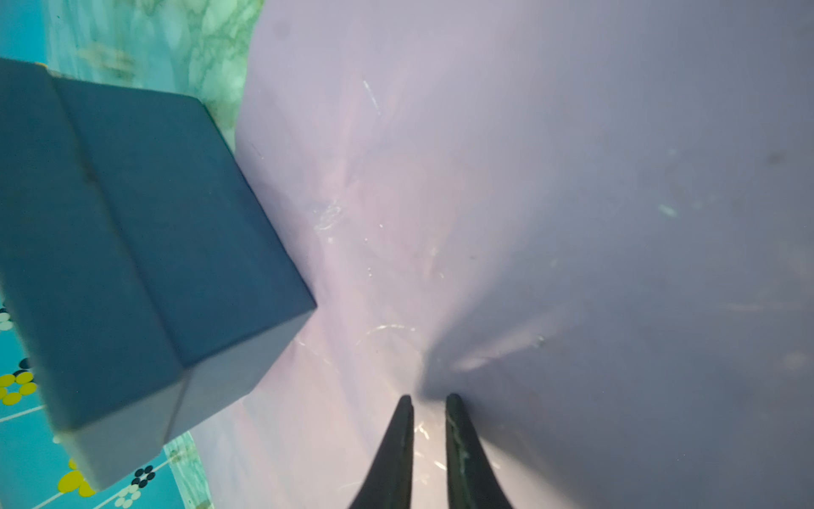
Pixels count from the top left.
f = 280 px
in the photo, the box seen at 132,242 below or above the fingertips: Above.
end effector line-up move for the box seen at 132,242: 10.2 centimeters left and 4.5 centimeters up.
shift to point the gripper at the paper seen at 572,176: 3.2 centimeters right and 7.2 centimeters up.
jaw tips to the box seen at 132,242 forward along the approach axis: 2.7 centimeters.
